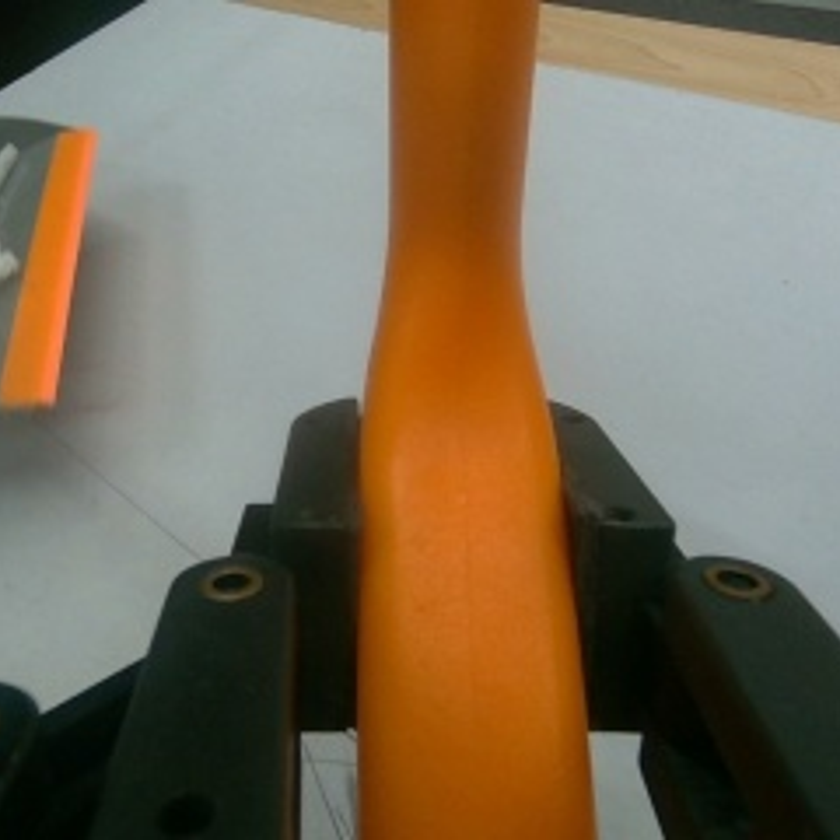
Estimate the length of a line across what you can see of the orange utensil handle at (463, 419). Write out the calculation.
Actual size ≈ 2.1 cm
Edge pixels: (366, 423), (548, 417)
Apparent size = sqrt((548 - 366)^2 + (423 - 417)^2) = 182 px
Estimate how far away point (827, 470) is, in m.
0.218
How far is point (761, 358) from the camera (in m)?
0.247
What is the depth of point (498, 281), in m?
0.099
